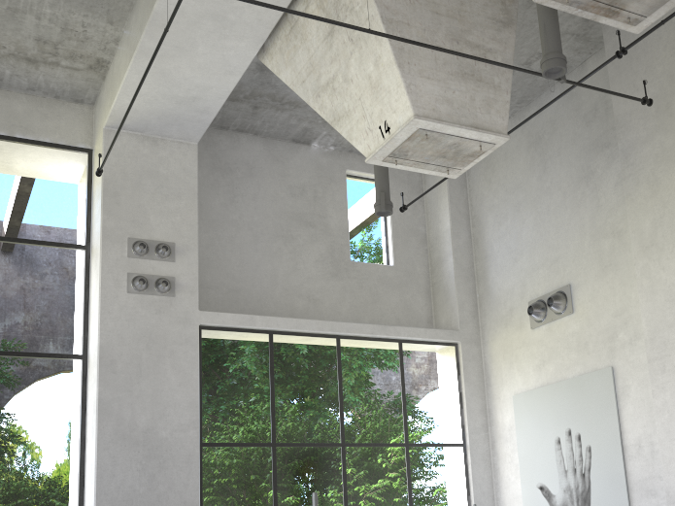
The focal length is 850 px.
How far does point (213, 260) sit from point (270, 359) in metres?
2.01

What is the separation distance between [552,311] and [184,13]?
680 centimetres

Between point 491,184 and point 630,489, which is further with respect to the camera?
point 491,184

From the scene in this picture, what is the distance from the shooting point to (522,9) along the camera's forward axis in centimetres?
1184

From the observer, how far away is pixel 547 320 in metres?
13.1

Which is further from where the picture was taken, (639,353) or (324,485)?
(324,485)

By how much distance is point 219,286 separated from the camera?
545 inches

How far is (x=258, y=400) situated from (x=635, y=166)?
21.7 meters

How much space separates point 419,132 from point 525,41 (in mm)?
4361

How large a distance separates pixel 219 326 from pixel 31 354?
2.64 metres

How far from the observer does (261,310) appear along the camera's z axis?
46.0ft

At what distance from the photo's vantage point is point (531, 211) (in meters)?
13.8

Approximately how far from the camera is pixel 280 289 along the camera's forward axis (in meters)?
14.3

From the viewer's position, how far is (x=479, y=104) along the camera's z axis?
926 centimetres

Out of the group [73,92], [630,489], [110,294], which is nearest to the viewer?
[630,489]

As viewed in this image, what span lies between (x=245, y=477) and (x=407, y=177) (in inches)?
581

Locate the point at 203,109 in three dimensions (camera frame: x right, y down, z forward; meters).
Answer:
(-1.90, -2.04, 12.62)

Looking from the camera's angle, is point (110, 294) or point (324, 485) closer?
point (110, 294)

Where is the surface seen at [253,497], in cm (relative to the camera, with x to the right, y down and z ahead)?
(-271, 781, 2690)

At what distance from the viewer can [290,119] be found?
47.8 ft

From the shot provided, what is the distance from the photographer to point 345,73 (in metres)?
9.81

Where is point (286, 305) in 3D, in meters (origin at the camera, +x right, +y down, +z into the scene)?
(-0.83, 0.88, 14.23)

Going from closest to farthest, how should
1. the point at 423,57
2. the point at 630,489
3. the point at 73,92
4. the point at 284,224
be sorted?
1. the point at 423,57
2. the point at 630,489
3. the point at 73,92
4. the point at 284,224
